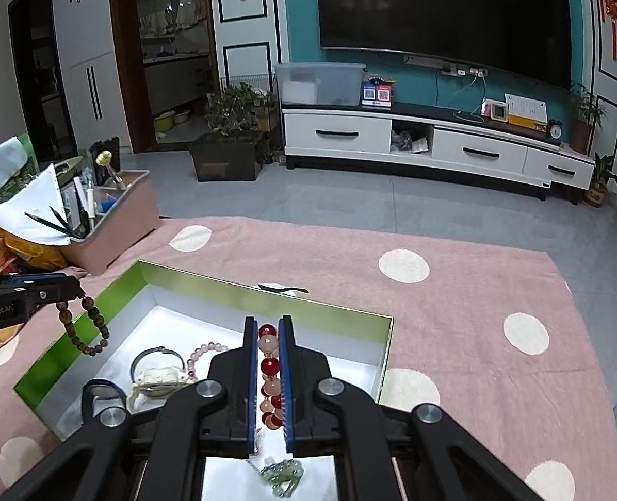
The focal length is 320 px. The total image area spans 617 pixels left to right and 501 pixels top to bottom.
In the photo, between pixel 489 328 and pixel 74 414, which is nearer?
pixel 74 414

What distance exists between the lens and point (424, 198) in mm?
1564

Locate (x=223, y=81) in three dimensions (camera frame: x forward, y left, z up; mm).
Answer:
(1860, 542, 1137)

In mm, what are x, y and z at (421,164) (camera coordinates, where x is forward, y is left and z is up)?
(1671, -645, 476)

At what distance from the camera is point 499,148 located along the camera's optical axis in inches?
58.56

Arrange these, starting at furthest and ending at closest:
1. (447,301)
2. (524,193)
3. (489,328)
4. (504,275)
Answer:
1. (524,193)
2. (504,275)
3. (447,301)
4. (489,328)

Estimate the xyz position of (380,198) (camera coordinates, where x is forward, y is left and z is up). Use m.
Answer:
(1.565, -0.367, 0.261)

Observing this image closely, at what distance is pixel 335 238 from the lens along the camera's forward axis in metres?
0.47

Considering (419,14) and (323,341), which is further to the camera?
(419,14)

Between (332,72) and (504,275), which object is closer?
(504,275)

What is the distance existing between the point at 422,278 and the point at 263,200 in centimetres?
124.6

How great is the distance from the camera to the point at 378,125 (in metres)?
1.58

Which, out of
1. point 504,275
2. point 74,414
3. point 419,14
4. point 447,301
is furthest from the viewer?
point 419,14

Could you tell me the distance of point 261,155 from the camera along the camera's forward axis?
179.9cm

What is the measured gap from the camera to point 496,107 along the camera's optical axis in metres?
1.57

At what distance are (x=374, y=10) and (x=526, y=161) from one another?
1.22 metres

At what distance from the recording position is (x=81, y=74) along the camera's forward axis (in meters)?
1.93

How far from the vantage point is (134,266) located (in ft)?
1.02

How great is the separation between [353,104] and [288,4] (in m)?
0.78

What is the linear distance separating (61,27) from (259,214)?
8.775ft

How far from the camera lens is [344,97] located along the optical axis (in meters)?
1.56

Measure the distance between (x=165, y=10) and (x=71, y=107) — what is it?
6.286ft

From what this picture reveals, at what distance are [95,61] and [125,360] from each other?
2790 millimetres
